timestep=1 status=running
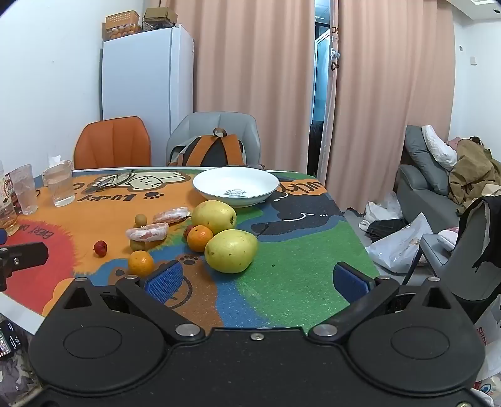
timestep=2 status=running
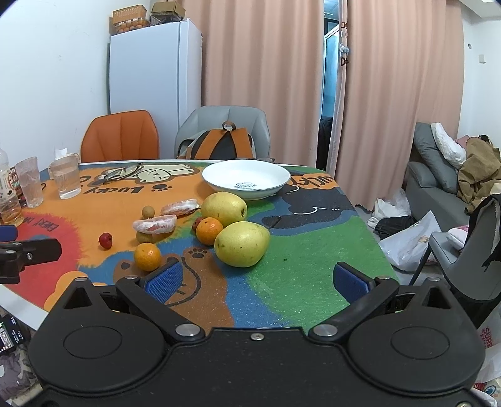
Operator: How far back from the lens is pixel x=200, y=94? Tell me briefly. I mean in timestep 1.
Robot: Estimated at 61.6 in.
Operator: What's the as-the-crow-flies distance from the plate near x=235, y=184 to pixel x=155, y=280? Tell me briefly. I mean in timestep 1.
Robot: Best guess: 19.7 in.
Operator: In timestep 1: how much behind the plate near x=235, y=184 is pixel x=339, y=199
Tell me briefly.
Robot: by 54.0 in
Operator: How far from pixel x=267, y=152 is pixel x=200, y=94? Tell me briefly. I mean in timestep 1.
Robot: approx 26.9 in
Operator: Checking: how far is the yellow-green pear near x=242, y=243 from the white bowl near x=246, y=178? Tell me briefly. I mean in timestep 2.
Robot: 12.4 in or so.
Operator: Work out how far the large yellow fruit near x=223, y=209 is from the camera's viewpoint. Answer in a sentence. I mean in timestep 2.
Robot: It's roughly 14.2 in from the lens.
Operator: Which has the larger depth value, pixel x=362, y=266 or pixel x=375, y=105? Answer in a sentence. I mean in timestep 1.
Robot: I think pixel x=375, y=105.
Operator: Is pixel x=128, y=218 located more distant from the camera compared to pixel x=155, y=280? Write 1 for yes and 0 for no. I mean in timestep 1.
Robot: 1
